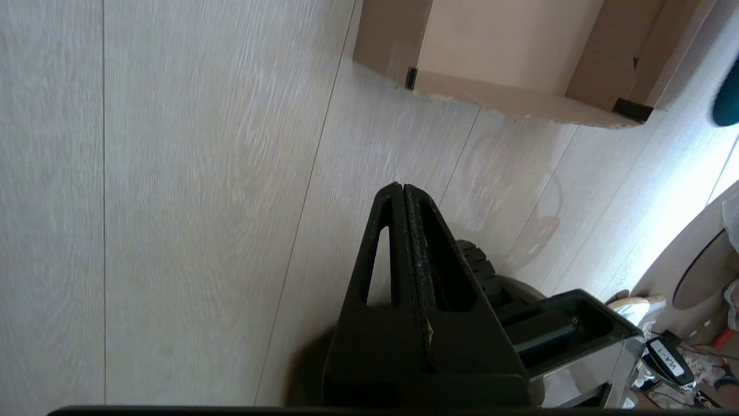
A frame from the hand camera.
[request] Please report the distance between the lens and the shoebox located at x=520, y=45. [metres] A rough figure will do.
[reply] 0.42 metres.
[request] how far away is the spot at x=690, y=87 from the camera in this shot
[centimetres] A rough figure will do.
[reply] 59 centimetres.
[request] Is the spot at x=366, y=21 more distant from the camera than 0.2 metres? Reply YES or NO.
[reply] YES.
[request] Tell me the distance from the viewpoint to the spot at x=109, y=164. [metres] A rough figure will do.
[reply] 0.32 metres.
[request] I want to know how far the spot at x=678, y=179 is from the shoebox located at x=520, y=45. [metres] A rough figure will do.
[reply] 0.54 metres.
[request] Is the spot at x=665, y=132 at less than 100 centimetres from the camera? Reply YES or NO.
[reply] YES.
